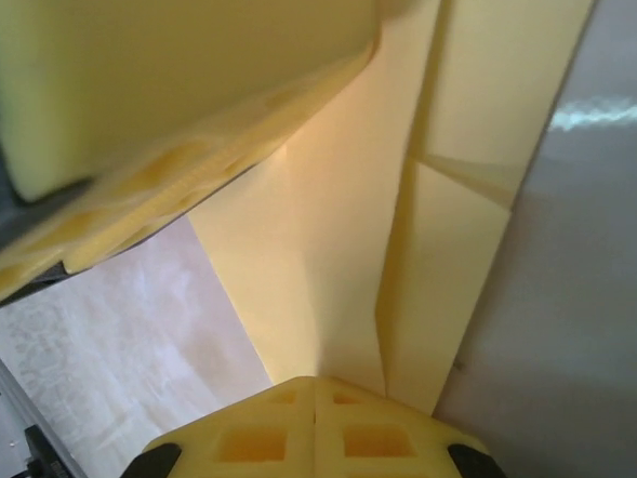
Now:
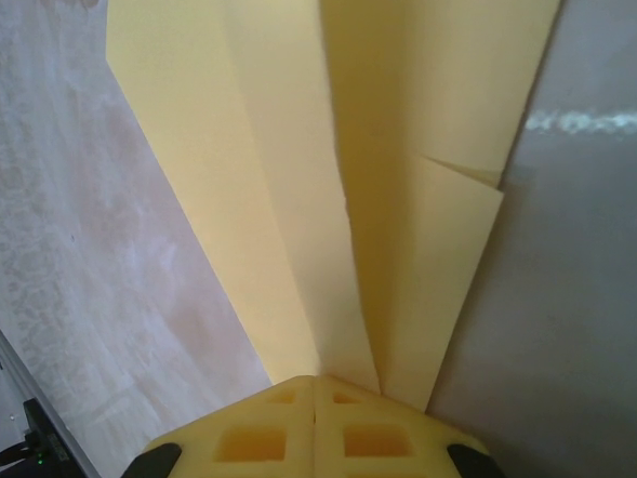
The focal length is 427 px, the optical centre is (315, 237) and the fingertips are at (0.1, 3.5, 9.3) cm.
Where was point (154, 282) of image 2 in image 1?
[165, 310]
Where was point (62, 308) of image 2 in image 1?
[60, 329]
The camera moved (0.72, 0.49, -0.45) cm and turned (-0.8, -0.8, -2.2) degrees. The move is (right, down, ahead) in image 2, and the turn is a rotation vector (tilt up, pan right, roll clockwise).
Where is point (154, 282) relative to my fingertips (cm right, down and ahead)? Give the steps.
In image 1: (165, 310)
Lens distortion: small
Without the rotation = (165, 310) rotated by (0.8, 0.8, 2.2) degrees = (169, 298)
Disparity in y = 298 − 282 = 16 px
Pixels from centre = 298 − 237 = 61 px
Depth = (focal length × move down − pixels from centre × move ahead) / disparity = (427 × 0.49 − 61 × (-0.45)) / 16 = (209.23 − (-27.45)) / 16 = 236.68 / 16 = 14.8 cm
Right of the camera = (x − centre x) × depth / focal length = (154 − 315) × 14.8 / 427 = -5.6 cm
Down from the camera = (y − centre y) × depth / focal length = (282 − 237) × 14.8 / 427 = 1.6 cm
From the fingertips = (right, down, depth) − fingertips = (-5.6, 1.6, 14.8) − (0.1, 3.5, 9.3) = (-5.7, -1.9, 5.5) cm
Would the fingertips close on that exact spot? no
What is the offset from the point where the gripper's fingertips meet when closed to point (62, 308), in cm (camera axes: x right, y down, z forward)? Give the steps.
In image 1: (60, 329)
Lens distortion: small
Without the rotation = (60, 329) rotated by (0.8, 0.8, 2.2) degrees = (66, 312)
Disparity in x = 66 − 62 = 4 px, too small to triangulate
Depth ≈ 25.0 cm
Right of the camera ≈ -15.0 cm
Down from the camera ≈ 4.2 cm
From the fingertips = (right, down, depth) − fingertips = (-15.0, 4.2, 25.0) − (0.1, 3.5, 9.3) = (-15.1, 0.7, 15.7) cm
Would the fingertips close on that exact spot? no
